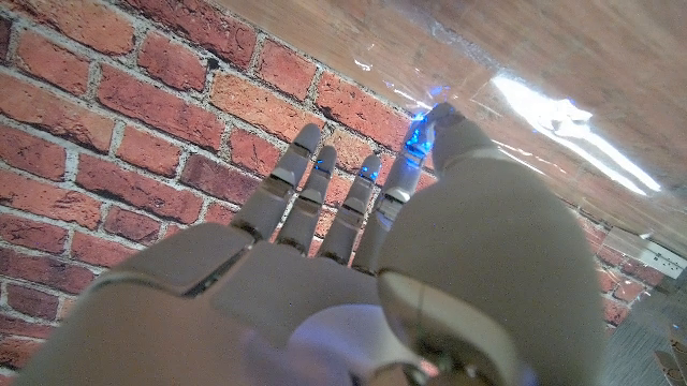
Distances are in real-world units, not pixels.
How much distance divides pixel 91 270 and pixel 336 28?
58.0 cm

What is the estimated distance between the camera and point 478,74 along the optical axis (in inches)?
6.98

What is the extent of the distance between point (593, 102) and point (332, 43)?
0.236 meters

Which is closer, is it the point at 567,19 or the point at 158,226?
the point at 567,19

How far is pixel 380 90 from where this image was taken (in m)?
0.374

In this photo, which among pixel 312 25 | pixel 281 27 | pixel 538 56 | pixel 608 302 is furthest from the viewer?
pixel 608 302

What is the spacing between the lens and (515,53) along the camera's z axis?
0.438 feet

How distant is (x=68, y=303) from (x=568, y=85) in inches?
30.66

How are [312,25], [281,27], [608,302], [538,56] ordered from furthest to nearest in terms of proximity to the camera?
[608,302] > [281,27] > [312,25] > [538,56]

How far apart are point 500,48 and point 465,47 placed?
0.89 inches

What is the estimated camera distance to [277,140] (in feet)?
1.347

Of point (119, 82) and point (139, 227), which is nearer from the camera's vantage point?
point (119, 82)

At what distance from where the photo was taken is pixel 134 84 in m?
0.360

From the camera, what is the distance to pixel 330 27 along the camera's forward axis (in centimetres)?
22.7

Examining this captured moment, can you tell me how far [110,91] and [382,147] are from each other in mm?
433

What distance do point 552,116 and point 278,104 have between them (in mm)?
351

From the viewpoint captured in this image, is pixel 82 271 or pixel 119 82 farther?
pixel 82 271

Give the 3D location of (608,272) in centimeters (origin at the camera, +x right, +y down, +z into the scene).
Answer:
(67.8, 17.3, 62.1)

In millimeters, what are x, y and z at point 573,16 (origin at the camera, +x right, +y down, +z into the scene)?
(90, -68, 95)

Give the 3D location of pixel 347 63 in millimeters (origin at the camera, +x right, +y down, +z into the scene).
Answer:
(0, -172, 323)

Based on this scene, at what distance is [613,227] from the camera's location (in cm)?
55.2

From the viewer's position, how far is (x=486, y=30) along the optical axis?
127 millimetres

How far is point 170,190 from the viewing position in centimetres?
41.4
